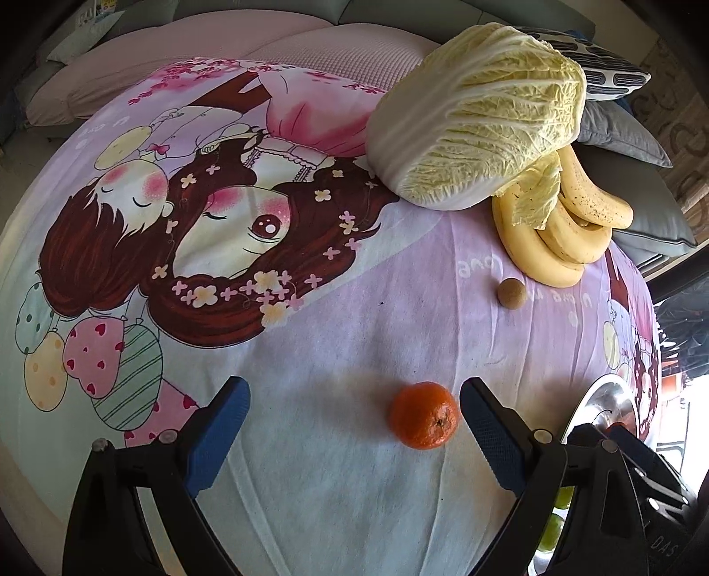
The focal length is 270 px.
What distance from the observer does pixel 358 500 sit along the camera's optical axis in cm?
13.2

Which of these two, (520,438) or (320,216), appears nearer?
(520,438)

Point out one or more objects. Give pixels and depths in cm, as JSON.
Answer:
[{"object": "small brown round fruit", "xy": [512, 293], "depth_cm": 18.6}, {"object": "bananas", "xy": [559, 239], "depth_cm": 18.0}, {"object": "loose tangerine", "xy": [423, 414], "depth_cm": 13.3}]

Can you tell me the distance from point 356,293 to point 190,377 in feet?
0.383

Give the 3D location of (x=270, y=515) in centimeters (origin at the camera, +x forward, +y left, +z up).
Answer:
(11.8, 4.8, -12.3)

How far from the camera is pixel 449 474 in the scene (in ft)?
0.485

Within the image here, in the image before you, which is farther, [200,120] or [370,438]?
[200,120]

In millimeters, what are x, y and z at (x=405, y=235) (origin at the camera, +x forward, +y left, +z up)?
(198, -40, 53)

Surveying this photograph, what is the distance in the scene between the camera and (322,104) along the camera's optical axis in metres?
0.237

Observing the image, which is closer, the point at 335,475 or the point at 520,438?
the point at 520,438

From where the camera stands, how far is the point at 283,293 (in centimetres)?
16.5

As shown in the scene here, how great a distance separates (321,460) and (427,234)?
0.176m

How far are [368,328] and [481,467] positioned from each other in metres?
0.131

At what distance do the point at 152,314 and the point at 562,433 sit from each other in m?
0.341

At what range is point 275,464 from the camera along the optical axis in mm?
131

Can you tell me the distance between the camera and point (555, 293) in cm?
22.6

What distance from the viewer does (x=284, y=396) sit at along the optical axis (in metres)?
0.146

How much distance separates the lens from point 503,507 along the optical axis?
0.469 ft
